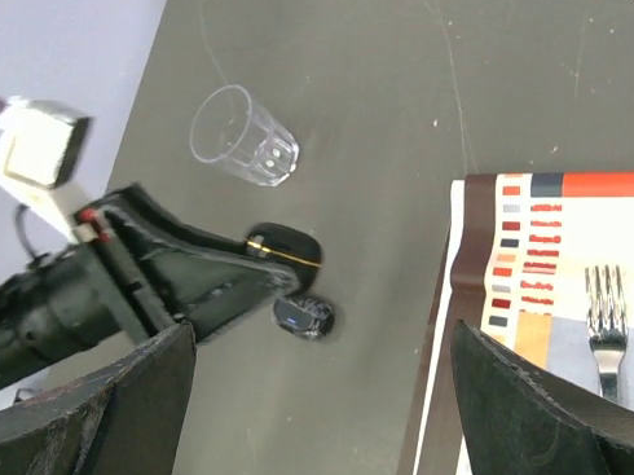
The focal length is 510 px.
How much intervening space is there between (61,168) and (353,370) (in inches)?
11.28

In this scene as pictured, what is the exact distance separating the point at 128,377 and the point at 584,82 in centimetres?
42.5

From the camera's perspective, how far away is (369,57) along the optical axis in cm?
54.8

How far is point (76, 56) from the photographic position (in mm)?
782

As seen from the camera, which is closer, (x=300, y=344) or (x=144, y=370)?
(x=144, y=370)

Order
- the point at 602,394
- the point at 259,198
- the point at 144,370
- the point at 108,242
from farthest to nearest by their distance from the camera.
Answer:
the point at 259,198, the point at 602,394, the point at 108,242, the point at 144,370

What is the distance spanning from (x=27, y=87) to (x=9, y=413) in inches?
30.55

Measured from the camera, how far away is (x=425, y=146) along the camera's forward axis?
0.475 metres

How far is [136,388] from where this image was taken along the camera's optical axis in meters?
0.101

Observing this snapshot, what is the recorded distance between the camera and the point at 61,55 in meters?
0.765

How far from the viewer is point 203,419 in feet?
1.742

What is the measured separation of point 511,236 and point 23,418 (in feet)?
1.245

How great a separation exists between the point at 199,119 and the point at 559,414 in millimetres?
510

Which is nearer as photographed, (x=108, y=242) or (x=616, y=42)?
(x=108, y=242)

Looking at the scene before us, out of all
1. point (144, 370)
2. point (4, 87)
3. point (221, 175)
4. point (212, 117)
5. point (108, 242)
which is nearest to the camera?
point (144, 370)

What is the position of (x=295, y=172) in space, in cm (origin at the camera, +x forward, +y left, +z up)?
(56.1, 2.3, 7.0)

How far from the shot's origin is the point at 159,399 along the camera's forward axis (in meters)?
0.115

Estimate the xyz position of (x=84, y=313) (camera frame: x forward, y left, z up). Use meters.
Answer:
(0.294, 0.134, -0.044)

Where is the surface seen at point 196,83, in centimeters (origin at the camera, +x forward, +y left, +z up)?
(72.2, 16.7, 21.3)

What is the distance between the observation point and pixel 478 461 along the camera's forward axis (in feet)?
0.385

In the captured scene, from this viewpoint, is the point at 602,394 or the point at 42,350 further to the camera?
the point at 602,394

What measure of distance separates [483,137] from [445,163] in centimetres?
3.9

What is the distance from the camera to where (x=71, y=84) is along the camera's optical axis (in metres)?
0.779
